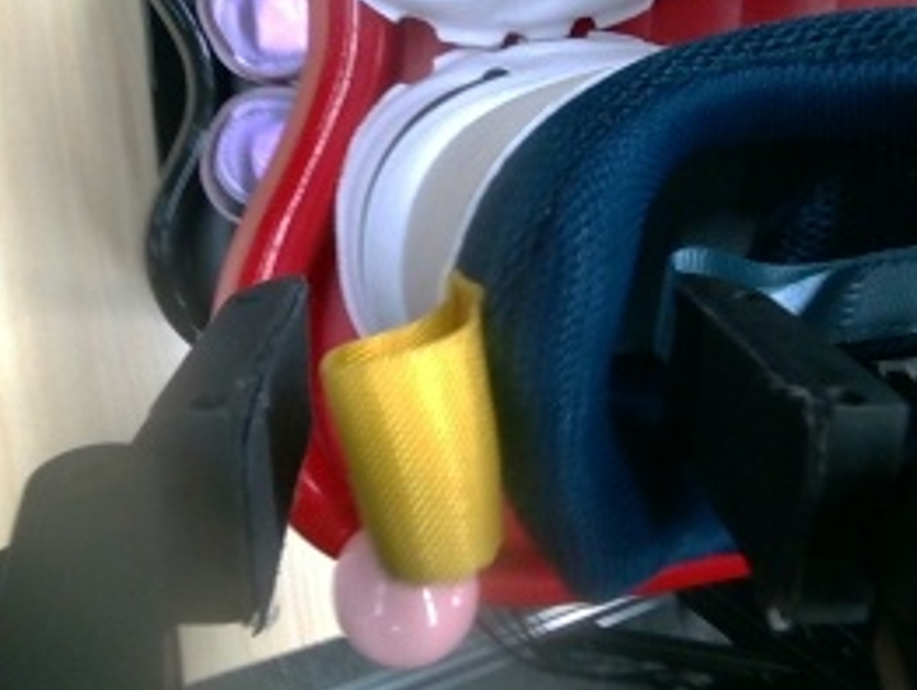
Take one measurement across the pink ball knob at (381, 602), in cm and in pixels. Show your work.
Real span ≈ 2.9 cm
Edge pixels: (333, 582), (462, 636)
Span in the image = √((462 − 333)² + (636 − 582)²) = 140 px
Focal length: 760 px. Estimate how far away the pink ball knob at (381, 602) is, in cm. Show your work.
Distance = focal length × real span ÷ span in the image = 760 × 2.9 ÷ 140 = 15.7 cm
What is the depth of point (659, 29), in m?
0.160
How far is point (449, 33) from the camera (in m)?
0.158
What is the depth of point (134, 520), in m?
0.062
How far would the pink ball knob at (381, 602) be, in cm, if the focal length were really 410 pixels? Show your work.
Distance = focal length × real span ÷ span in the image = 410 × 2.9 ÷ 140 = 8.5 cm
